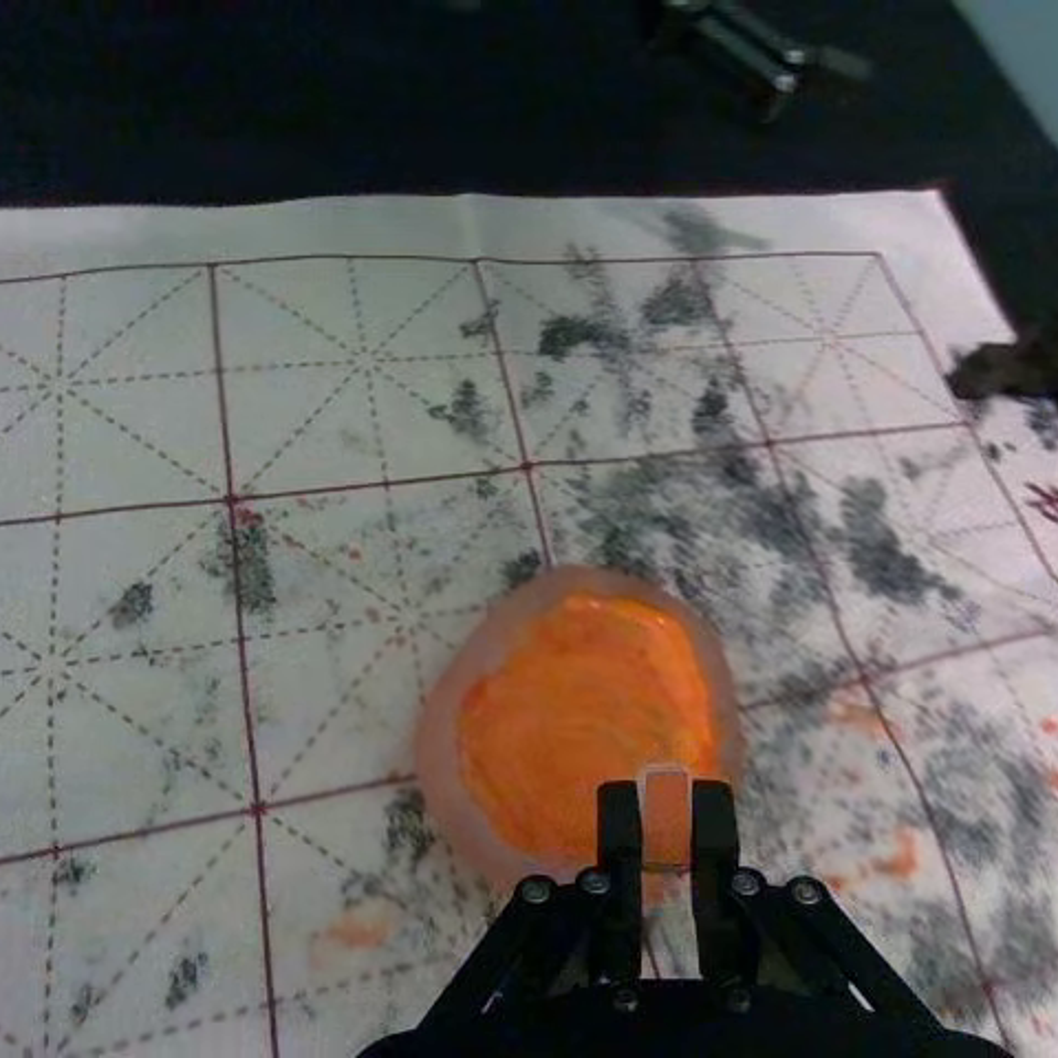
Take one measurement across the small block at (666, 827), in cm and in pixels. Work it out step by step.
Real size: about 1.7 cm
Edges: (666, 770), (666, 869)
Apparent size = 869 - 770 = 99 px
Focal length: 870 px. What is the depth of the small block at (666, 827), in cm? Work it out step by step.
Distance = focal length * real size / apparent size = 870 * 1.7 / 99 = 14.9 cm
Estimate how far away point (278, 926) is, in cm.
22.5
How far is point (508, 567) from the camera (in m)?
0.29
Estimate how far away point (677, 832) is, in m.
0.15
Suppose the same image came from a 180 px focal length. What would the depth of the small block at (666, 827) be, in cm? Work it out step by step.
Distance = focal length * real size / apparent size = 180 * 1.7 / 99 = 3.1 cm
